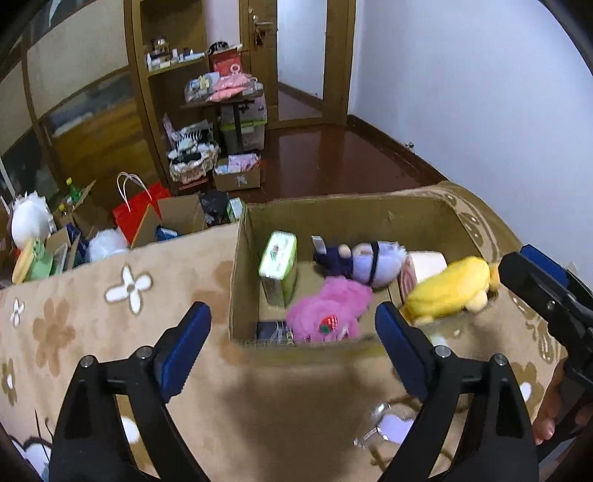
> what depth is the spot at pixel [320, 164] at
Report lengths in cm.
~141 cm
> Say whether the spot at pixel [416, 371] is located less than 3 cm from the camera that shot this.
no
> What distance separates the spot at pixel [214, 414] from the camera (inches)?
~7 in
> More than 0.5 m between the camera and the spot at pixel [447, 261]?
no
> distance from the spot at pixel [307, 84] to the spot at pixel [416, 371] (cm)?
~217 cm
